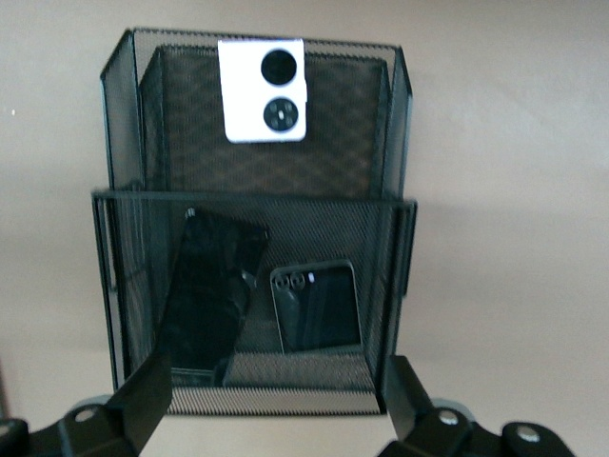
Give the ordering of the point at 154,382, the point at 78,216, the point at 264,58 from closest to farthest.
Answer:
the point at 154,382, the point at 264,58, the point at 78,216

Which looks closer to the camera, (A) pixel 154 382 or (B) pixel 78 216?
(A) pixel 154 382

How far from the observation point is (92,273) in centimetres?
44.9

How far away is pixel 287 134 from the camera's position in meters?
0.334

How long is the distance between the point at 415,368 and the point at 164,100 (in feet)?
1.521

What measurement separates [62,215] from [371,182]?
14.41 inches

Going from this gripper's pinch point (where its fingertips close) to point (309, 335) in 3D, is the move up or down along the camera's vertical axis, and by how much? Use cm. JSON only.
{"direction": "down", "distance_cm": 3.3}

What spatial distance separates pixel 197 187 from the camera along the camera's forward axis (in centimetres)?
42.6

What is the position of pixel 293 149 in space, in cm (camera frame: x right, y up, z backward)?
(-1.5, 9.1, -42.0)

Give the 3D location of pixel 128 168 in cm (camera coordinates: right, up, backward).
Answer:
(-15.8, 5.4, -32.4)

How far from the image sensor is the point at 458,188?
44.3 cm

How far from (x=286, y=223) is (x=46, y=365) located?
370 mm

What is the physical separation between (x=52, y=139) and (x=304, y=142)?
28.1 centimetres

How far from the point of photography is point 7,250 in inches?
17.21

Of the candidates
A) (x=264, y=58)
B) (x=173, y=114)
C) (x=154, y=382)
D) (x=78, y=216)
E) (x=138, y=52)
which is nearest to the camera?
(x=154, y=382)

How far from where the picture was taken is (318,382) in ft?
1.210

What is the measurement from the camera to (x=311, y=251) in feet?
1.471

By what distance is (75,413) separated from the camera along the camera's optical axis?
0.349ft

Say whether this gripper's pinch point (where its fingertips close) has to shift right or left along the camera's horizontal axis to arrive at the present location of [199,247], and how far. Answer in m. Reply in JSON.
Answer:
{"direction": "left", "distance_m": 0.078}

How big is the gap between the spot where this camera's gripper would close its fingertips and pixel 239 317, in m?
0.163

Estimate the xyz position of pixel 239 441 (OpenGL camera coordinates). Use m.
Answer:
(-0.098, -0.305, -0.527)

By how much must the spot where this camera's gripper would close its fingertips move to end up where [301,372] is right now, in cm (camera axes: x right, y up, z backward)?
(0.5, -8.8, -21.7)

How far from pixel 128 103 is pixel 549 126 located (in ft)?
1.494

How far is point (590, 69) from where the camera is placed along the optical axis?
41.5 cm

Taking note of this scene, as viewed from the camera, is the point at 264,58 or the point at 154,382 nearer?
the point at 154,382

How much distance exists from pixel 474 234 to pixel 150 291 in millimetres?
387

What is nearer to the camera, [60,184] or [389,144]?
[389,144]
